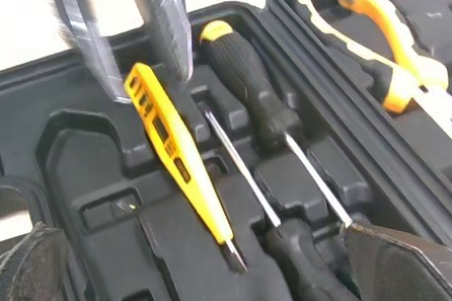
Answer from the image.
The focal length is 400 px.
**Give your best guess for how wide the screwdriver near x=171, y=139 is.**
1.5 centimeters

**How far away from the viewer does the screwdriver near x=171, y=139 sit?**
18.6 centimeters

